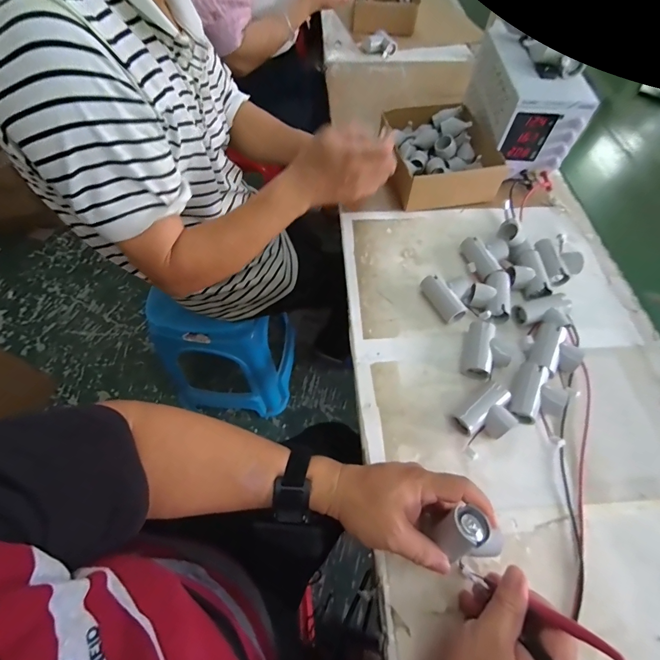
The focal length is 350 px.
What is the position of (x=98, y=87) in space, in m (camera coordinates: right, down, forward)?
(-0.230, -0.241, 0.350)

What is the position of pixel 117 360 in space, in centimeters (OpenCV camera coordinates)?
(-78.1, 11.1, 129.5)

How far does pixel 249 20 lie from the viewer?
845 millimetres

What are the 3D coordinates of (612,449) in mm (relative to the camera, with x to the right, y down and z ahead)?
(340, 144, 425)

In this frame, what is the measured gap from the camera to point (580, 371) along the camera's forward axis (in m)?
0.474

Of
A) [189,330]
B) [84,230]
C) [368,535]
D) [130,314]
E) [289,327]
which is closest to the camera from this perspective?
[368,535]

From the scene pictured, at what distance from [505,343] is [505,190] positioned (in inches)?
12.36

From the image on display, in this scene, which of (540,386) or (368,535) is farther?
(540,386)

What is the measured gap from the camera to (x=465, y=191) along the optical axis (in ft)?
2.051

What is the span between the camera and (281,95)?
112.1 cm

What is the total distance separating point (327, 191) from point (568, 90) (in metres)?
0.440

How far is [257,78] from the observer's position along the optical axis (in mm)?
1008

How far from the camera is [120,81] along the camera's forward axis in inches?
14.24

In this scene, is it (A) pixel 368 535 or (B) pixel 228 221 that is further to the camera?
(B) pixel 228 221

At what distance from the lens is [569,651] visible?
0.271 metres

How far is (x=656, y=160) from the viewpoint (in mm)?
1058

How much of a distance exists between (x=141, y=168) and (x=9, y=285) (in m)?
1.499

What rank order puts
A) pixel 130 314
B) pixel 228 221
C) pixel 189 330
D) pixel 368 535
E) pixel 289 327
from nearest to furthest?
pixel 368 535
pixel 228 221
pixel 189 330
pixel 289 327
pixel 130 314

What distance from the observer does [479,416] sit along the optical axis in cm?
41.9

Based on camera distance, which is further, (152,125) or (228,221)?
(228,221)

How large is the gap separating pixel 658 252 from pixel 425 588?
1.257m

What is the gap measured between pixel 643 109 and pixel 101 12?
1.337 metres

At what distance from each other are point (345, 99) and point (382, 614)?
102.8 centimetres
